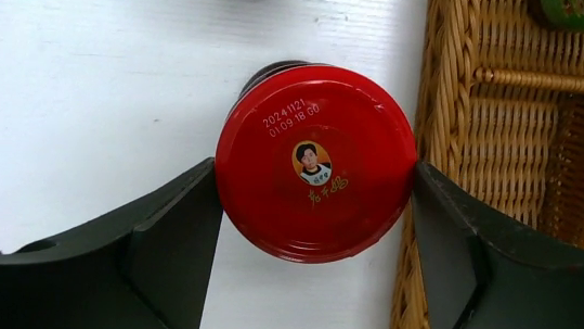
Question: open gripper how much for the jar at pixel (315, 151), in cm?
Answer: It measures about 6.0cm.

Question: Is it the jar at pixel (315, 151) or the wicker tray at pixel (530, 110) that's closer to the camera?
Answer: Going with the jar.

